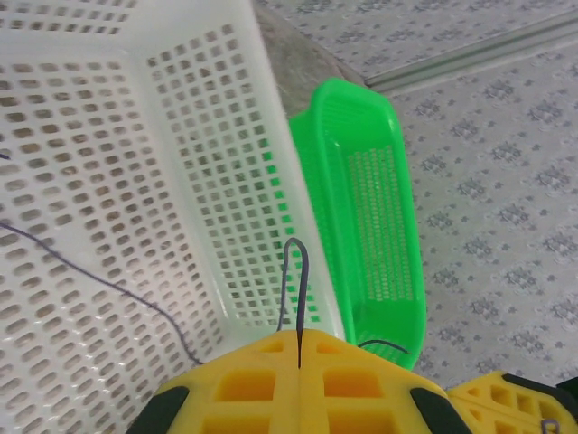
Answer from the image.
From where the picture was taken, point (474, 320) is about 68.4 centimeters away.
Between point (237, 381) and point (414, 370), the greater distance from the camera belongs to point (414, 370).
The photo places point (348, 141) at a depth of 55.2 centimeters.
